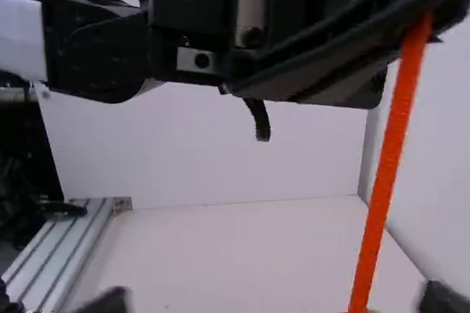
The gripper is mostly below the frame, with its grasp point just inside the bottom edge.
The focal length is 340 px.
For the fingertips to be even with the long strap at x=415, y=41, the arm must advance 0.7 cm.
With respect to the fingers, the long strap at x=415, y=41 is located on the right.
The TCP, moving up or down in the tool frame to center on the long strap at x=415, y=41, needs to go 6.8 cm up.
